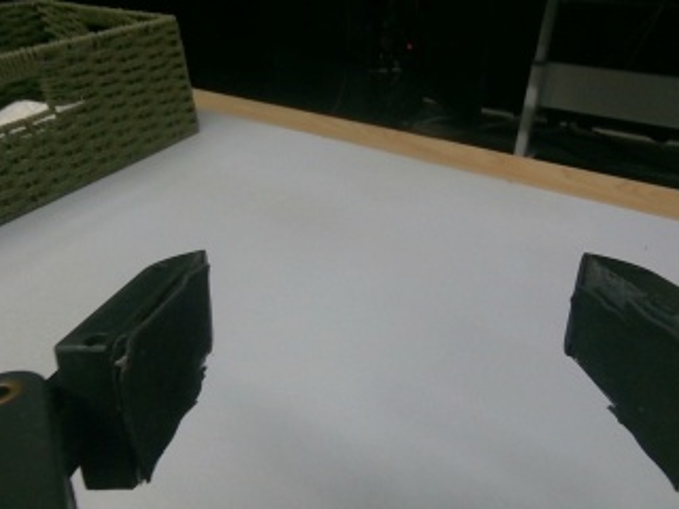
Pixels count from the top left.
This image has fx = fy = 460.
Work out how far the surface at x=503, y=121 is from the camera's viewpoint. Answer in centimeters. No need to be exact. Digits only. -> 199
Which is closer to the camera if you compare the surface at x=111, y=22 and the surface at x=336, y=488? -> surface at x=336, y=488
how far away is the surface at x=378, y=484 from the camera in this shot
Answer in centimeters. No need to be exact. Digits only. -> 20
Camera-to-surface at x=605, y=420 range? Answer in centimeters. No need to be exact. Digits only. -> 22
